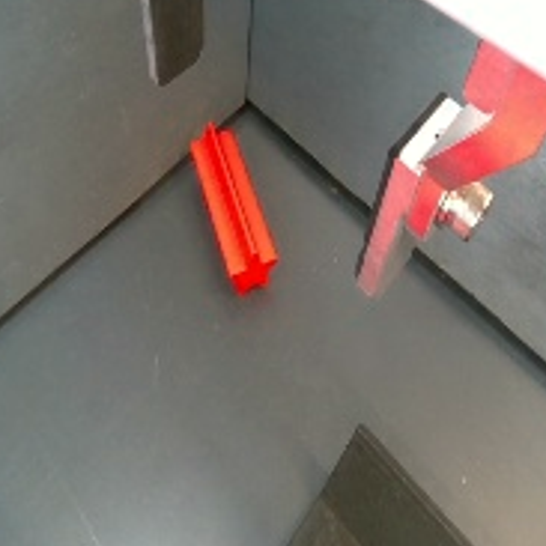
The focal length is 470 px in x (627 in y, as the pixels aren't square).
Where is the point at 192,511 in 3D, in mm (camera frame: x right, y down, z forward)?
(-46, 102, 267)

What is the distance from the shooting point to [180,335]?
313 mm

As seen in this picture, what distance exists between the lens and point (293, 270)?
0.341 metres

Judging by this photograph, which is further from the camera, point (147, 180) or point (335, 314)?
point (147, 180)

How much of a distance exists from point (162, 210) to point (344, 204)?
14.2cm

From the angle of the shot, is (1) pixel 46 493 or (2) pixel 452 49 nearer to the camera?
(1) pixel 46 493

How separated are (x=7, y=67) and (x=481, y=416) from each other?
349 millimetres

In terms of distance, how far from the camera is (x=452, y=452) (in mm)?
292

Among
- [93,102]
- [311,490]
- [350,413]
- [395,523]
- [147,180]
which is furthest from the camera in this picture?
[147,180]

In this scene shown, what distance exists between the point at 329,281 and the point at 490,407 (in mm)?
117

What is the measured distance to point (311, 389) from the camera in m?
0.303

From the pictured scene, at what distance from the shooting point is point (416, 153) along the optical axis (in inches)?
4.20

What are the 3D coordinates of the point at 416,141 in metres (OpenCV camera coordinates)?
(0.032, -0.023, 0.108)

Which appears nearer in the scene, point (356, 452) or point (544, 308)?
point (356, 452)

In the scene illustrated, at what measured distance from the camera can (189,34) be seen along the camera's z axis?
0.160 metres

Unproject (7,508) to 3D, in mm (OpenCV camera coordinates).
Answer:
(-152, 102, 259)

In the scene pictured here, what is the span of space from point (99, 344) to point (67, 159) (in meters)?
0.101

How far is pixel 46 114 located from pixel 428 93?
0.268 metres

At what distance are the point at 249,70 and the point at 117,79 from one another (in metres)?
0.118

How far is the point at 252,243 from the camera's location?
1.018ft

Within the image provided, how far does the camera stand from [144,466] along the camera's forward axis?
275mm

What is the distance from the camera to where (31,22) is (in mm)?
297

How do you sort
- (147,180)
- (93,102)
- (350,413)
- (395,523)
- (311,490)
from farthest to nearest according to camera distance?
(147,180) → (93,102) → (350,413) → (311,490) → (395,523)
